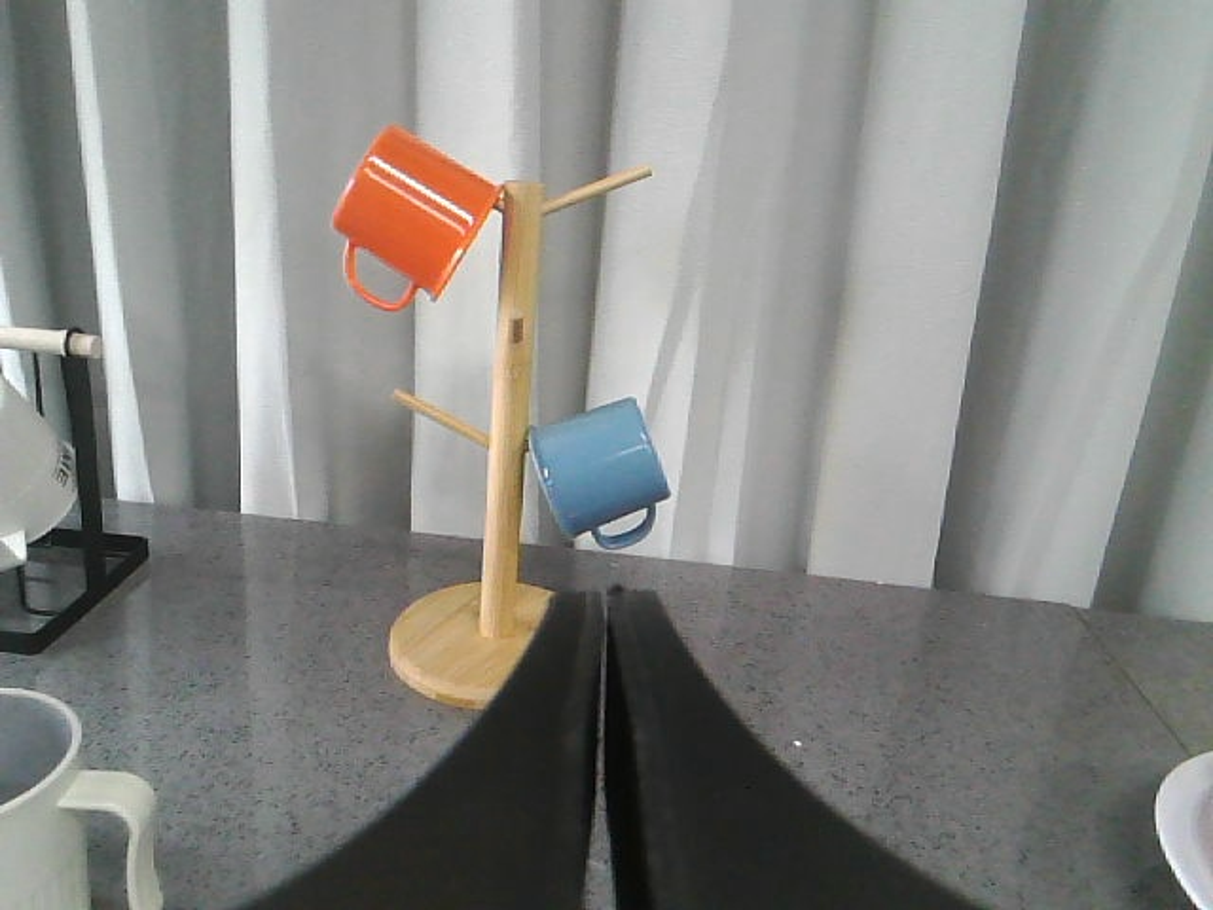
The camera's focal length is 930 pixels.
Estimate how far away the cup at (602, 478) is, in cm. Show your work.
True span ≈ 6.8 cm
Edge pixels: (547, 497), (658, 460)
Span in the image = √((658 − 547)² + (497 − 460)²) = 117 px
Depth = focal length × true span / span in the image = 930 × 6.8 / 117 = 54.1 cm
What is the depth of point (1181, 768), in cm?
48.2
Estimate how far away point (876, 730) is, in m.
0.551
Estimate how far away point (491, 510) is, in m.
0.566
